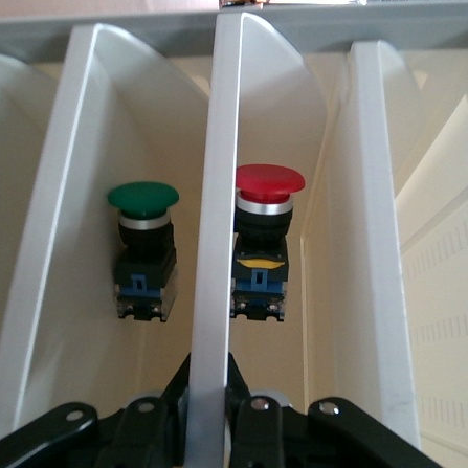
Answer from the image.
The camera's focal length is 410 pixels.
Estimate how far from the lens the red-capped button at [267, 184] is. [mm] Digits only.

203

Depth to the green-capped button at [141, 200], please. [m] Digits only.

0.217

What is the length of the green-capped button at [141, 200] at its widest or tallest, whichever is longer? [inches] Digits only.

1.4

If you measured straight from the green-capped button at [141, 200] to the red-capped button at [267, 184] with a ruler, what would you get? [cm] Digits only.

6.8

